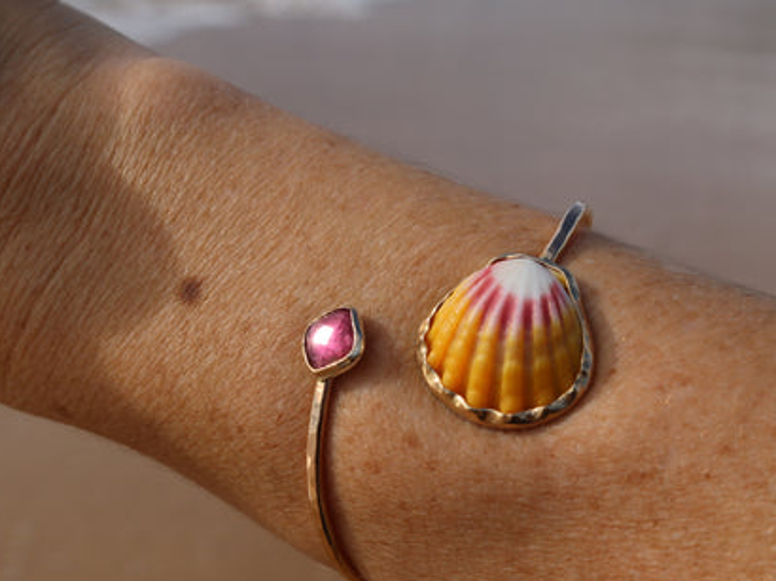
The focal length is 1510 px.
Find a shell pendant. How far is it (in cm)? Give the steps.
Pixel: (511, 337)
Edges: (466, 417), (587, 211)
Apparent size = sqrt((587 - 466)^2 + (417 - 211)^2) = 239 px
Real size: about 2.9 cm
Distance from the camera = focal length * real size / apparent size = 1510 * 2.9 / 239 = 18.3 cm
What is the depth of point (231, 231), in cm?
20.0
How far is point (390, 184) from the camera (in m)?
0.20
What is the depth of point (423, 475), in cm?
18.4
